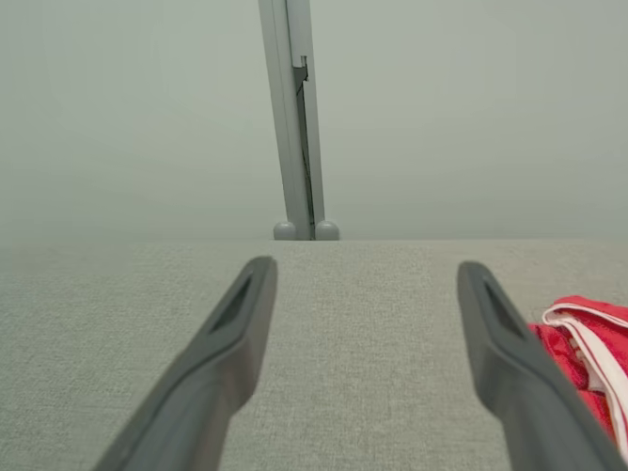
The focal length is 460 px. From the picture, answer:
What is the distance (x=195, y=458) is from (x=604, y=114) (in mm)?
709

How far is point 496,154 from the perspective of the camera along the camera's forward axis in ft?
2.153

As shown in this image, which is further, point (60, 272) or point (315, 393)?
point (60, 272)

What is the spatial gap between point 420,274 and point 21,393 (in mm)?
299

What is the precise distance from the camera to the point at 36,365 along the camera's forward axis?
329 mm

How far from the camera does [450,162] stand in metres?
0.676

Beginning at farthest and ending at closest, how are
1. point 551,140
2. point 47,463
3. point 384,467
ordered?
1. point 551,140
2. point 47,463
3. point 384,467

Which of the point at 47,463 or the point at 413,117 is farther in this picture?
the point at 413,117

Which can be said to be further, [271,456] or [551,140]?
[551,140]

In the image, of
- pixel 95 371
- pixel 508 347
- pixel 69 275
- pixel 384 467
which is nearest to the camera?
pixel 508 347

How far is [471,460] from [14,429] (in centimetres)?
26.2

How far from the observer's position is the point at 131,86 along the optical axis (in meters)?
0.710

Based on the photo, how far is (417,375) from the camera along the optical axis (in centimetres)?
28.5

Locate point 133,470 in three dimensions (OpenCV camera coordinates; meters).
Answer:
(-0.024, 0.031, 0.063)

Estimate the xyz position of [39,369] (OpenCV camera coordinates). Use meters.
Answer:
(-0.182, 0.090, 0.324)

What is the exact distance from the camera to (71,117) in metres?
0.751

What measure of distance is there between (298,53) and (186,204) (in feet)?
1.015

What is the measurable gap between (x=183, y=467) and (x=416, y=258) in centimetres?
37.8

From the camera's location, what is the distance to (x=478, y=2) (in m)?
0.569

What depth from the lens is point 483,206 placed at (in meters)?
0.698

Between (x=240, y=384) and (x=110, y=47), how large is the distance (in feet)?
2.379

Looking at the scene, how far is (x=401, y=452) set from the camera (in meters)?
0.240

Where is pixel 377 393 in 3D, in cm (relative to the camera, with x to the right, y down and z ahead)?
(3.9, 9.6, 27.6)
